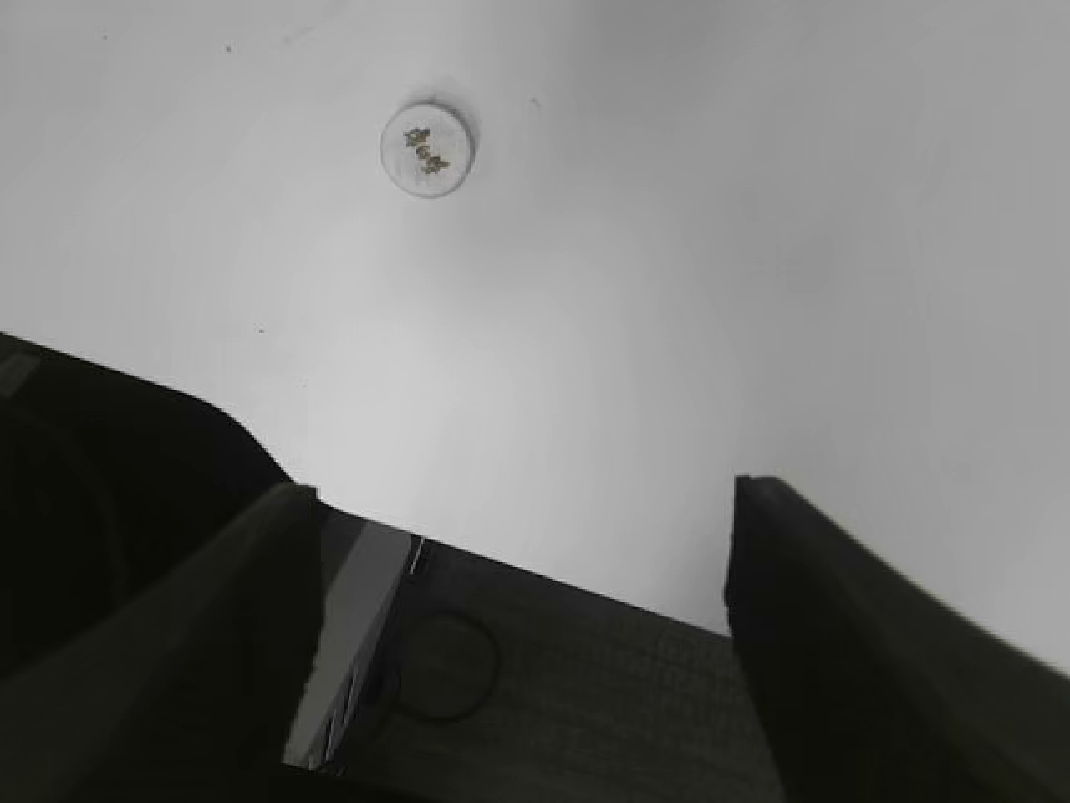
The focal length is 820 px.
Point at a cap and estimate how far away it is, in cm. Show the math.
Pixel: (428, 151)
Endpoints: (393, 116), (461, 183)
Size in pixels = sqrt((461 - 393)^2 + (183 - 116)^2) = 95 px
Physical size: about 2.9 cm
Depth = focal length * physical size / size in pixels = 820 * 2.9 / 95 = 25.0 cm
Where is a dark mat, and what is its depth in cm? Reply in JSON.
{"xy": [636, 686], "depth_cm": 119.0}
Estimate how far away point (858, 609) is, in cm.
8.3
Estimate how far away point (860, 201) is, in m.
0.273
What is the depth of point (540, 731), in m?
1.210
